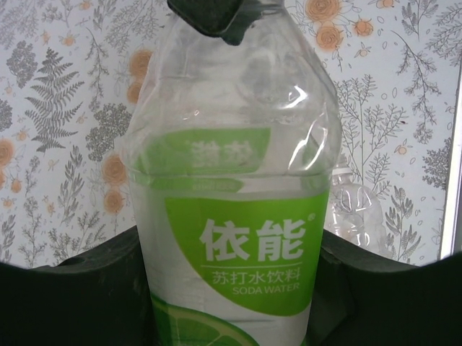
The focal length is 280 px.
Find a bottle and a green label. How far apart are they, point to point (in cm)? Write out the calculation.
Bottle: pixel (354, 215), depth ~ 30.1 cm
Green label: pixel (253, 249), depth ~ 7.0 cm
Gap across the image ~ 13.1 cm
Depth gap = 30.1 - 7.0 = 23.1 cm
Straight-line distance = sqrt(gap across the image**2 + depth gap**2) = sqrt(13.1**2 + 23.1**2) = 26.6 cm
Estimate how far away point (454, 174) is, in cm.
28.4
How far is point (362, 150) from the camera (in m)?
0.306
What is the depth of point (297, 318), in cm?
8.4
